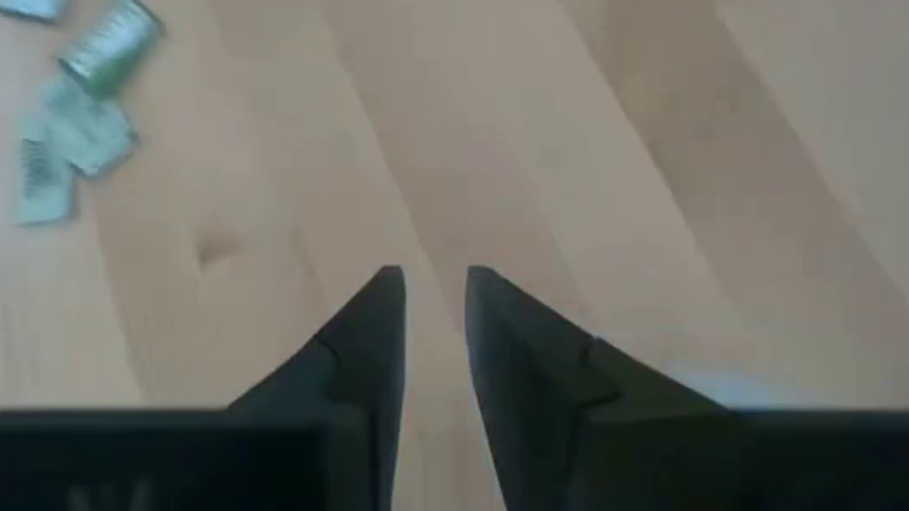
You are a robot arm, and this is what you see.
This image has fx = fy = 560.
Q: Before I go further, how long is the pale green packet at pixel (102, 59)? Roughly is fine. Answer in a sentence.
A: End to end, the pale green packet at pixel (102, 59) spans about 50 mm.
